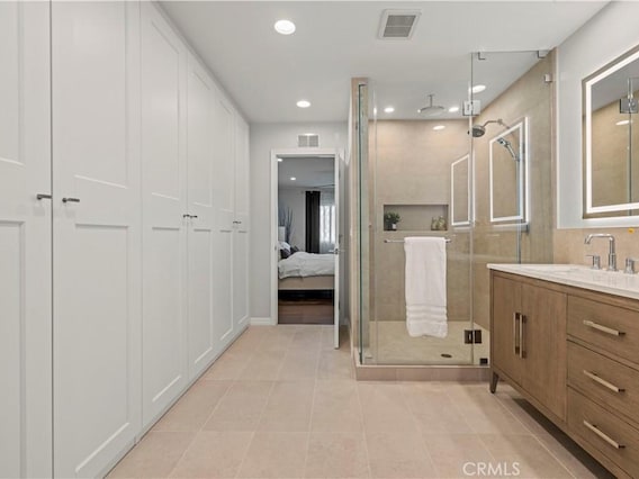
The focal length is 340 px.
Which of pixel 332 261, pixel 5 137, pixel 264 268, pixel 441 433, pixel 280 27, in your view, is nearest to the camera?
pixel 5 137

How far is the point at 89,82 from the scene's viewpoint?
143 centimetres

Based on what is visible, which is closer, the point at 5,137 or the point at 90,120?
the point at 5,137

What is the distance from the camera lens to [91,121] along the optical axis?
1.44 meters

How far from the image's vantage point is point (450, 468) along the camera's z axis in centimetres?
154

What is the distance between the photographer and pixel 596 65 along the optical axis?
2.09 meters

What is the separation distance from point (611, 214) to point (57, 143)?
110 inches

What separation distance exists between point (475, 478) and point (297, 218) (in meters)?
7.75

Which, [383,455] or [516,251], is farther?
[516,251]

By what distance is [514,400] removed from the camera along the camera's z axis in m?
2.16

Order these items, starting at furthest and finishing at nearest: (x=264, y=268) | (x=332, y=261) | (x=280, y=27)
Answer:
(x=332, y=261)
(x=264, y=268)
(x=280, y=27)

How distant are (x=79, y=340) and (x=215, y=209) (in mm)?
1709

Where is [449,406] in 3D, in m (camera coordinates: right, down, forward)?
(0.82, 1.05, 2.10)

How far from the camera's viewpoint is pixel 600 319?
135cm

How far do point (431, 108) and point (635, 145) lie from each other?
51.8 inches

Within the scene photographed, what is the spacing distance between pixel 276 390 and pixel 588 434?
176 cm

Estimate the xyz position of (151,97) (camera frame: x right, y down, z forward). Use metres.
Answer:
(-0.93, -0.79, 1.92)

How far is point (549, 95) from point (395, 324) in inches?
84.2

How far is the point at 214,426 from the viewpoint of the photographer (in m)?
1.93

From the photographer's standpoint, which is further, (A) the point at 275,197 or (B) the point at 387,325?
(A) the point at 275,197

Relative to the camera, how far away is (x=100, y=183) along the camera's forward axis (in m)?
1.49

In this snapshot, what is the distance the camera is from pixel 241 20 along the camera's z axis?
2.15 meters

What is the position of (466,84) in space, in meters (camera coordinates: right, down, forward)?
(1.15, -1.21, 2.62)
